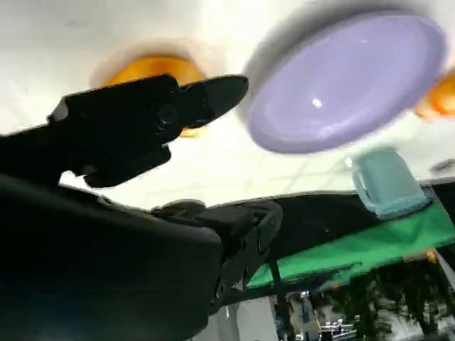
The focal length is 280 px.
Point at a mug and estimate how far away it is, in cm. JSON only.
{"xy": [389, 191], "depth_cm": 43.3}
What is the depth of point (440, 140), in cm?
49.1
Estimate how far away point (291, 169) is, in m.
0.477
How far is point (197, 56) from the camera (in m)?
0.232
